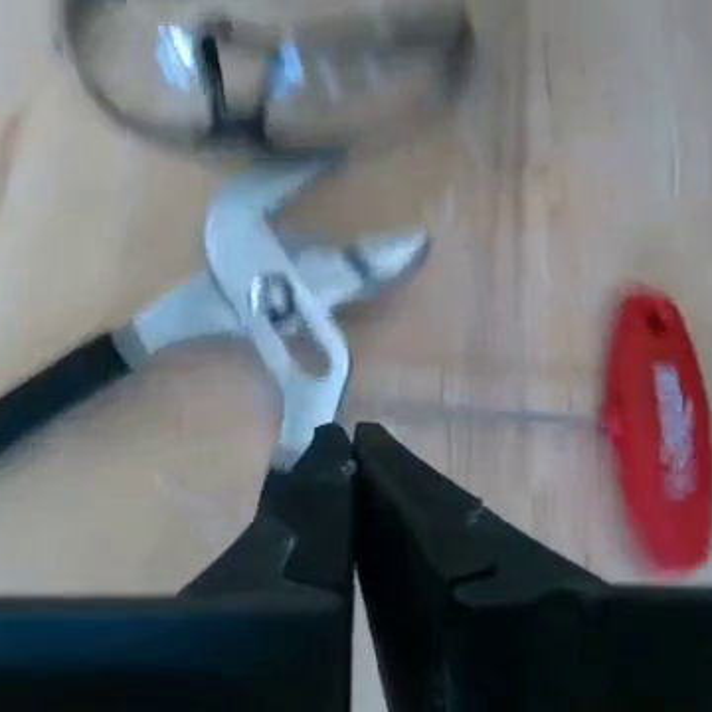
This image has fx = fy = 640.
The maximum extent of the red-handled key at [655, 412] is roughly 7.6 centimetres.
